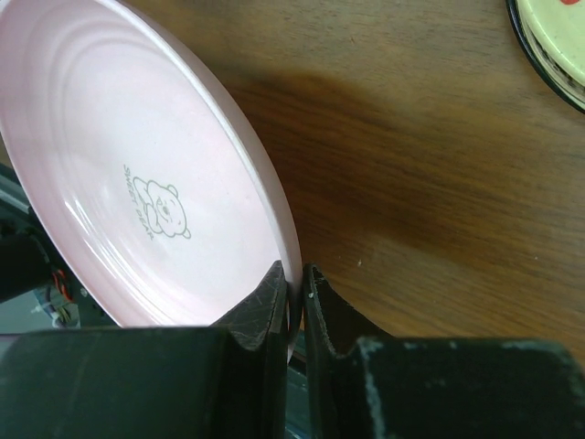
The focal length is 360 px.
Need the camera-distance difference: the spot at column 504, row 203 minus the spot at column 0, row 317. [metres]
-0.350 metres
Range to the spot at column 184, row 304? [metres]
0.210 metres
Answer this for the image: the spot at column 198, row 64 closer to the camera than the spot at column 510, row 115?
yes
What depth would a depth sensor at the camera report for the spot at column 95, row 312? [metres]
0.387 metres
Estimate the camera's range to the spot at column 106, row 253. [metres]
0.231 metres
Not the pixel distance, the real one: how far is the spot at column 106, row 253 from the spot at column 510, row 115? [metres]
0.240 metres
